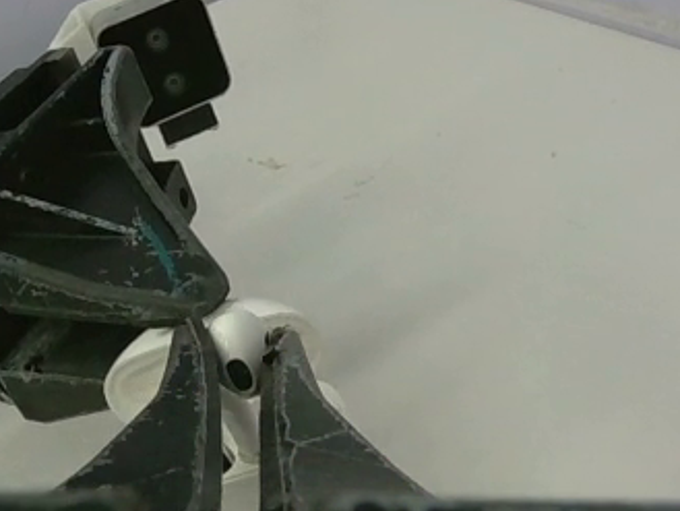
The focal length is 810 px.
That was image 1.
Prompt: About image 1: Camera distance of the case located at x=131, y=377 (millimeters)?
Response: 166 mm

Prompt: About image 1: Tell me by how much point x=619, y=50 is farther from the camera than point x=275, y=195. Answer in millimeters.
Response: 78 mm

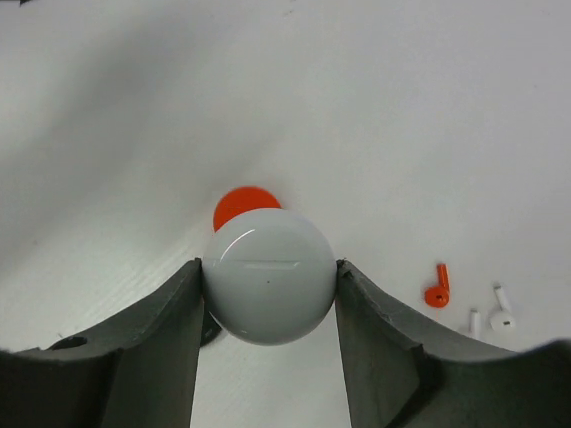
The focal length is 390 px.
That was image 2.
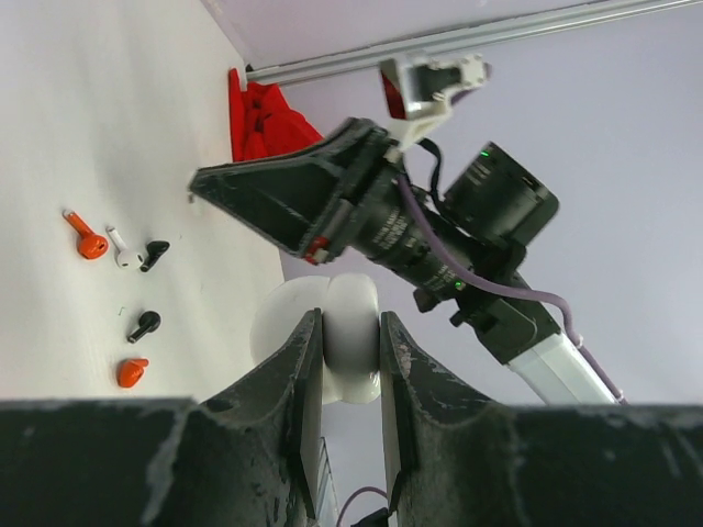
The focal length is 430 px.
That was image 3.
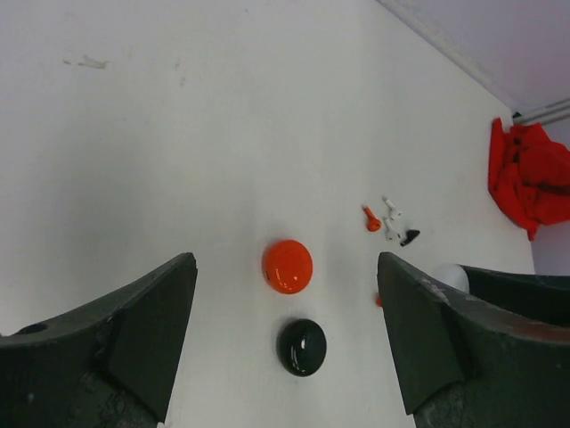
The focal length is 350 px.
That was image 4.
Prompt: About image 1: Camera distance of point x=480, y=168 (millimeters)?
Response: 485 mm

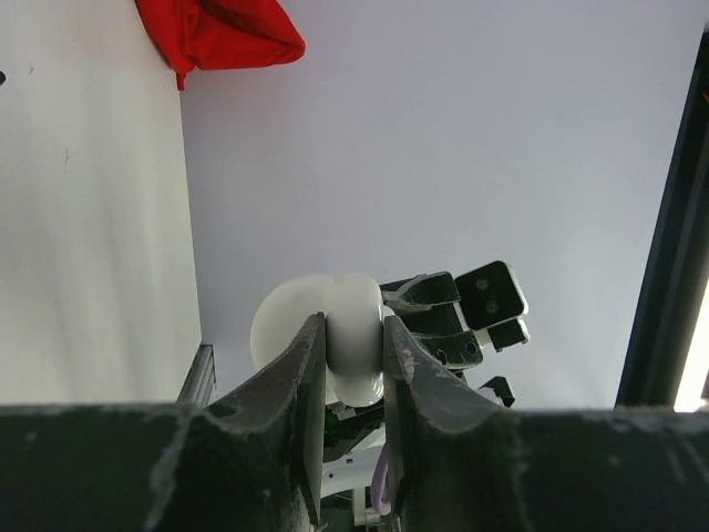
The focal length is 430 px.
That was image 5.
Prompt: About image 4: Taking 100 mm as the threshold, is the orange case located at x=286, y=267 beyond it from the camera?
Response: yes

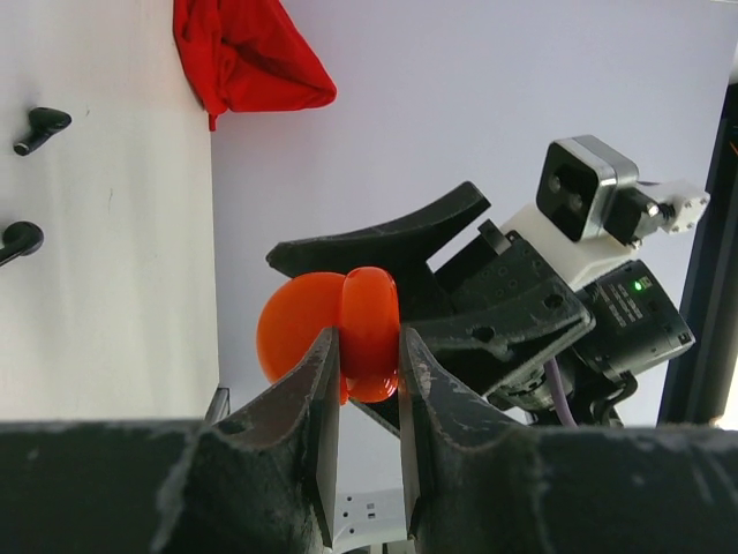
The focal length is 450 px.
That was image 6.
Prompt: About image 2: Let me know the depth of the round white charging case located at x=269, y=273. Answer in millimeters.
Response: 129 mm

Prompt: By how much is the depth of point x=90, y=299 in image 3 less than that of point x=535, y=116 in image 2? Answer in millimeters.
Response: 54 mm

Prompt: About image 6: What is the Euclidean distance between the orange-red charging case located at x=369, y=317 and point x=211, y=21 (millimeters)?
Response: 489 mm

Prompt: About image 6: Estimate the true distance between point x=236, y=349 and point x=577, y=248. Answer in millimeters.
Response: 673 mm

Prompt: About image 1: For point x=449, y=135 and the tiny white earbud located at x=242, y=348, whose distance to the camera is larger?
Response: point x=449, y=135

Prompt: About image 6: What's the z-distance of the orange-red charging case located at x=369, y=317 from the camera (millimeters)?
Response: 143 mm

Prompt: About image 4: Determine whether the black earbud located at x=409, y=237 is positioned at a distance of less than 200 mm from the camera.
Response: no

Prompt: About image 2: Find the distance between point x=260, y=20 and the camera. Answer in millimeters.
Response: 326 mm

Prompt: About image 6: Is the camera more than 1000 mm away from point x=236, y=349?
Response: no

